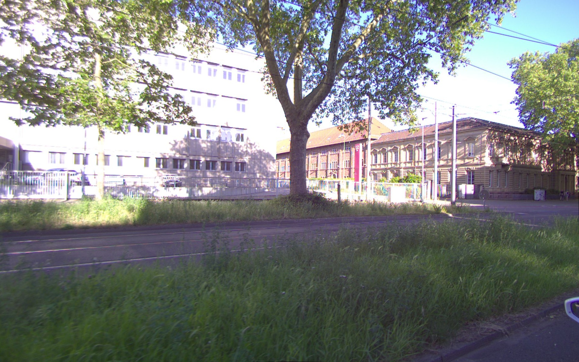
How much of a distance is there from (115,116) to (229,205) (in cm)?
537

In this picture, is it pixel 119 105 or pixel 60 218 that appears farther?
pixel 119 105

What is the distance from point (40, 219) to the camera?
8212mm

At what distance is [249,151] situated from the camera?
1921 inches

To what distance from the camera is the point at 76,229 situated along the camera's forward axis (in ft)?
27.8

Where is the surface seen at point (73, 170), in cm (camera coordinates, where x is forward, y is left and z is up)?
(2211, 1625, 89)

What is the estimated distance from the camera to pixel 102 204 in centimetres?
994

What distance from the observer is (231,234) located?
339 inches

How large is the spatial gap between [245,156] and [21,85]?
3808cm

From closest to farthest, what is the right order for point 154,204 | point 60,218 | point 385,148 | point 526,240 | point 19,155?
point 526,240 < point 60,218 < point 154,204 < point 19,155 < point 385,148

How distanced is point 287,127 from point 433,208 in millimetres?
9165

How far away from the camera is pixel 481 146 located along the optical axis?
4348 cm

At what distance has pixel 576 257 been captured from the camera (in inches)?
210

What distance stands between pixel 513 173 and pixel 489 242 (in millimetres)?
53373

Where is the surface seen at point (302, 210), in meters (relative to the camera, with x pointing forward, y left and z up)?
(12.68, -0.48, -1.12)

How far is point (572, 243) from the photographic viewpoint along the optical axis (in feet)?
20.4

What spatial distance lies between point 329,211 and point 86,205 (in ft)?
30.3

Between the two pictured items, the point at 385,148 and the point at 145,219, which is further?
the point at 385,148

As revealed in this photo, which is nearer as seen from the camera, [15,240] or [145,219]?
[15,240]

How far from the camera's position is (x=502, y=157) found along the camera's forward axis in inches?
1756

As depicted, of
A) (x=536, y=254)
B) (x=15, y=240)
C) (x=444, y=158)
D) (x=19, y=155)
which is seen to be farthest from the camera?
(x=444, y=158)

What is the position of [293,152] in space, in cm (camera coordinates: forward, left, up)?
(1473, -9, 146)

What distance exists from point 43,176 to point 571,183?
8463cm
